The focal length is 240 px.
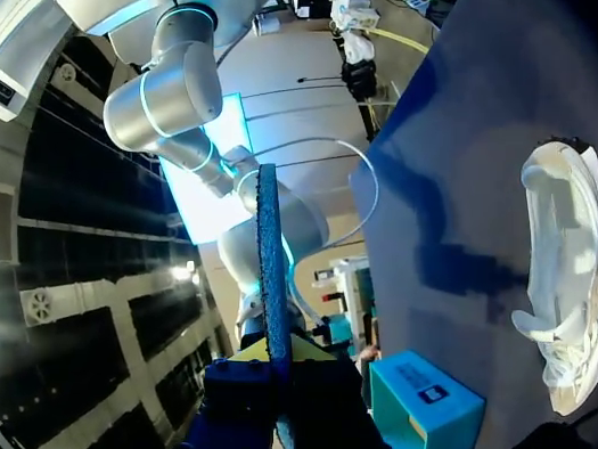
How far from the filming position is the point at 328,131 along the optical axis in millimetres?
2194

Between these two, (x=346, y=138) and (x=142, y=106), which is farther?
(x=346, y=138)

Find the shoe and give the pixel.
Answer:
(566, 283)

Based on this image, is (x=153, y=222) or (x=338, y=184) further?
(x=153, y=222)

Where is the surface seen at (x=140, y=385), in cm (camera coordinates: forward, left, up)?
(320.6, 313.1, -316.3)

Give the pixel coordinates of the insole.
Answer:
(273, 261)

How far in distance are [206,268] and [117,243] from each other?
10.803 feet

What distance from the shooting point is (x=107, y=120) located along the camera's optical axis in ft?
0.813

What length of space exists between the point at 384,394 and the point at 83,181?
17.243 ft

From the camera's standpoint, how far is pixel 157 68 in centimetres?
24.8

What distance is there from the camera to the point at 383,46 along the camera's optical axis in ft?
5.036

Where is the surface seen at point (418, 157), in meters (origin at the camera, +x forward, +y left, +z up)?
(0.471, -0.263, 0.150)

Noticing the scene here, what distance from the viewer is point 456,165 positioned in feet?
1.155

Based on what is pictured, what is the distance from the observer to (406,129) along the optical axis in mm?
487

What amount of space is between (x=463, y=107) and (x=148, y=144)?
1.675 ft

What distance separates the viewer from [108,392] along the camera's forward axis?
241.5cm

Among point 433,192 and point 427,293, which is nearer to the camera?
point 433,192

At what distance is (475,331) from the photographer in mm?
328

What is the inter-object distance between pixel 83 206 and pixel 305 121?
416.8 centimetres
